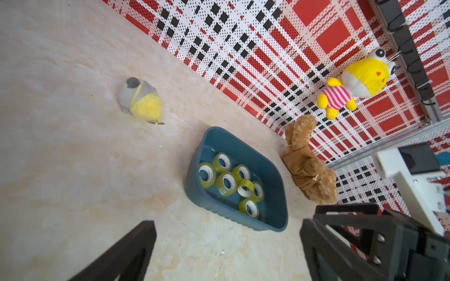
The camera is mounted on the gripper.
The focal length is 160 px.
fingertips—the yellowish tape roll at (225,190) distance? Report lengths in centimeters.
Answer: 25.7 centimeters
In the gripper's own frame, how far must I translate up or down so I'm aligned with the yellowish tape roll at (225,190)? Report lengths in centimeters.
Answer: down by 16.4 centimeters
